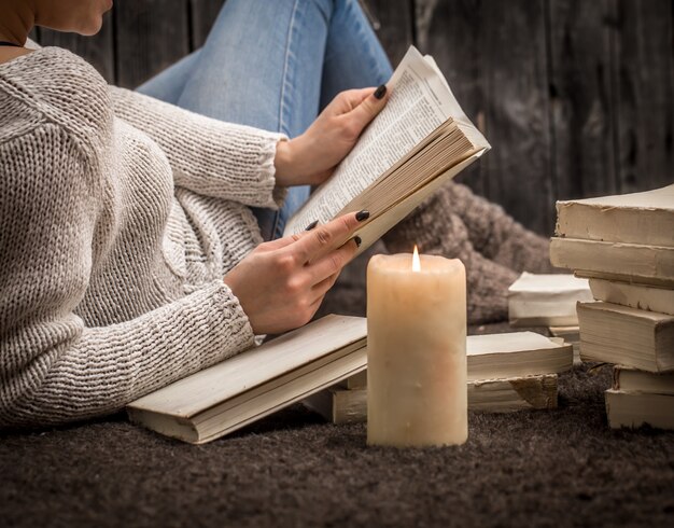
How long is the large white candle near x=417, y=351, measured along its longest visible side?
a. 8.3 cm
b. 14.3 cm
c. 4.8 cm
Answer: b.
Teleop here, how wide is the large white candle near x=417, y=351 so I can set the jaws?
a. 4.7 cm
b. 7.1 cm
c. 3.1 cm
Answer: b.
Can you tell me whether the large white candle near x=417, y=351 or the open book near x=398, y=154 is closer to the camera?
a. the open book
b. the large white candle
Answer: b.
